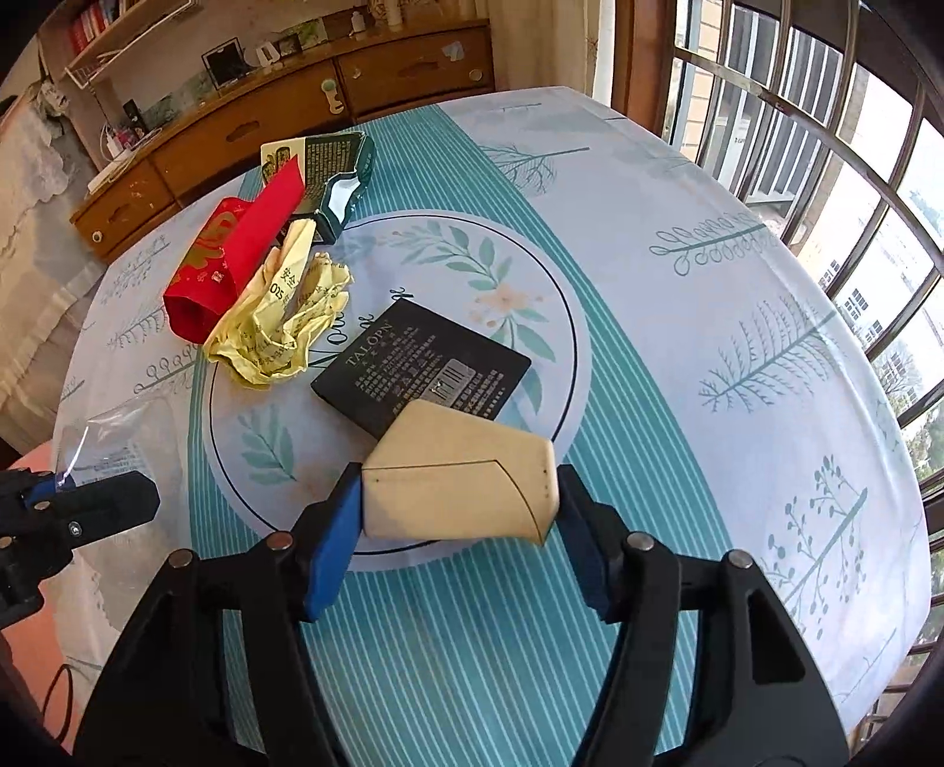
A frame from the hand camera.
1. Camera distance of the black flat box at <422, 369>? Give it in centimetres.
15.1 centimetres
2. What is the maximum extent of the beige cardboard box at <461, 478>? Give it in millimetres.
60 millimetres
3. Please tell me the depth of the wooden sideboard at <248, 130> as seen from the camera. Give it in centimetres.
59.1 centimetres
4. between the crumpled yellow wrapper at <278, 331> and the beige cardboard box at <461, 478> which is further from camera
the crumpled yellow wrapper
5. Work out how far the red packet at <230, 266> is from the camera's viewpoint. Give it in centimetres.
13.3 centimetres
